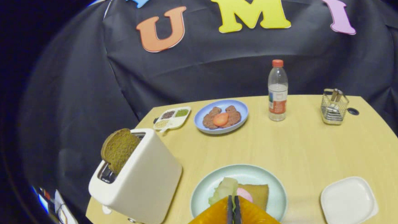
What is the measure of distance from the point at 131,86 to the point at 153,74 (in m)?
0.204

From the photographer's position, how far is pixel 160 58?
2.628 ft

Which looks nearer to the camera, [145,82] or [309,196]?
[309,196]

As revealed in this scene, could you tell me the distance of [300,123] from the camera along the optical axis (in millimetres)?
412

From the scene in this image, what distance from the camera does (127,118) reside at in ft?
3.168

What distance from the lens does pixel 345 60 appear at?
44.1 cm

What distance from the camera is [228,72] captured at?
756mm

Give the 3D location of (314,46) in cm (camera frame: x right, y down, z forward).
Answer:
(53.1, -42.5, 49.7)

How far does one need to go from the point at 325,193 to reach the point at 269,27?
79.5 centimetres

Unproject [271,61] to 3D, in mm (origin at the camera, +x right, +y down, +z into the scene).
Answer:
(342, -312, 645)

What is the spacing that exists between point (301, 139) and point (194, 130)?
375 mm

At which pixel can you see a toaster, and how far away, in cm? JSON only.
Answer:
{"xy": [141, 181], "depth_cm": 24.5}

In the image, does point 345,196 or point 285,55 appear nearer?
point 345,196

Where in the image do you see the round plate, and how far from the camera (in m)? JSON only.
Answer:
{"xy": [261, 181], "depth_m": 0.267}

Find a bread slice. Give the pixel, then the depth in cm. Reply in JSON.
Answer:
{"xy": [118, 149], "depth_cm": 26.5}

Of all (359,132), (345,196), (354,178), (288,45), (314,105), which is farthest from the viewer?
(288,45)

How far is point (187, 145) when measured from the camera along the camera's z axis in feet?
1.603

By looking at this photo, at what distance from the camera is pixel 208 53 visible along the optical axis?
733 millimetres

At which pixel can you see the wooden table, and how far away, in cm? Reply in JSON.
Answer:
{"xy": [306, 149], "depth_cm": 31.2}

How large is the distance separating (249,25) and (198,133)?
639 mm

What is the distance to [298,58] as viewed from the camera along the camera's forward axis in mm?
576
